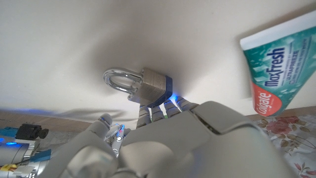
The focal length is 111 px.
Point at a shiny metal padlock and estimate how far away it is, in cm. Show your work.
Position in the image: (140, 86)
Edges: (104, 72), (170, 96)
Size in pixels = sqrt((170 - 104)^2 + (96 - 72)^2) = 70 px
Physical size: about 7.0 cm
Distance = focal length * physical size / size in pixels = 111 * 7.0 / 70 = 11.1 cm
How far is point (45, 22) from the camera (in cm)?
7.2
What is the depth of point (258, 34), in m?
0.075
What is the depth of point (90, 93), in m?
0.167
